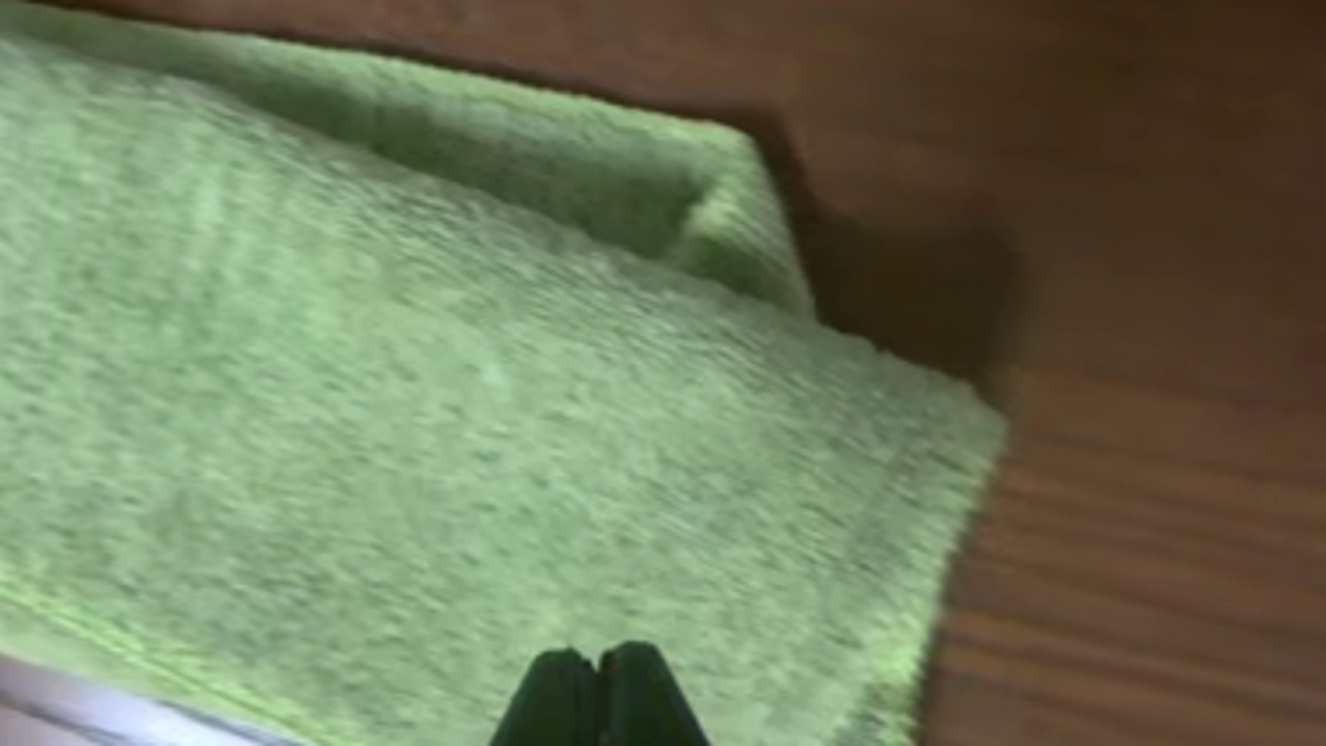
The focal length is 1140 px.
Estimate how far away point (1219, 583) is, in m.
0.184
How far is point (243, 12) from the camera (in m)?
0.192
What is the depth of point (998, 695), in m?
0.188
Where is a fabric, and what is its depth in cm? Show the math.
Pixel: (246, 373)
Opposite edges: (126, 679), (260, 38)
Apparent size = √((260 − 126)² + (679 − 38)²) = 655 px
Physical size ≈ 11.1 cm
Depth = focal length × physical size ÷ apparent size = 1140 × 11.1 ÷ 655 = 19.3 cm
